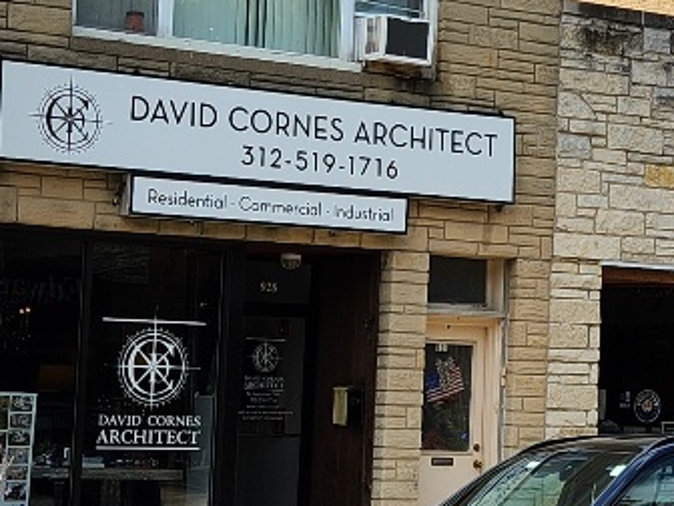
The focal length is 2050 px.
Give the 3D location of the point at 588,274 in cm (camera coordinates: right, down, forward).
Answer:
(214, 18, 1732)

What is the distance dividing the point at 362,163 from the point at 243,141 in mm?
1045

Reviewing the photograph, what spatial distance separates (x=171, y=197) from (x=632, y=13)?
4.80 metres

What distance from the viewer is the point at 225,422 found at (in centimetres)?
1600

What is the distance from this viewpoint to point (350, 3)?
1636 cm

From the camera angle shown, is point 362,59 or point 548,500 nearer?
point 548,500

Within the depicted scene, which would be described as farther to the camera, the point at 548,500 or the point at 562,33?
the point at 562,33

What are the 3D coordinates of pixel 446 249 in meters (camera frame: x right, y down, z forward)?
(0.89, -0.02, 16.63)

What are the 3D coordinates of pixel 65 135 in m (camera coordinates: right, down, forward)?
(-1.96, -0.85, 14.92)

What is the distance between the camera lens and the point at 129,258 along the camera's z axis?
613 inches

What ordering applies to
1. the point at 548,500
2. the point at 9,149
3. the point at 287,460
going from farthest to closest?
1. the point at 287,460
2. the point at 9,149
3. the point at 548,500

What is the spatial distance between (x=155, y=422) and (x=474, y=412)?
2.88 m

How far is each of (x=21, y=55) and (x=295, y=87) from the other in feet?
7.23

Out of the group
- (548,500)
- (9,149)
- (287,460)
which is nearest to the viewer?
(548,500)

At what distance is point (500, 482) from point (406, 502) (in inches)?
195

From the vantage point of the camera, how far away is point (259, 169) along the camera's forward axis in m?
15.6

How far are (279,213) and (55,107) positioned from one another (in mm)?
1903

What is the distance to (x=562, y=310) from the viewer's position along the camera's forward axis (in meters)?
17.2

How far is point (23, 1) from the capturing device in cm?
1498

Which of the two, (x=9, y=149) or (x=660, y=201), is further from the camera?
(x=660, y=201)

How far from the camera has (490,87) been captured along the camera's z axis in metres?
16.8

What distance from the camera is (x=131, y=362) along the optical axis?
15541 millimetres

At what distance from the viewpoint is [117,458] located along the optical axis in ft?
51.0
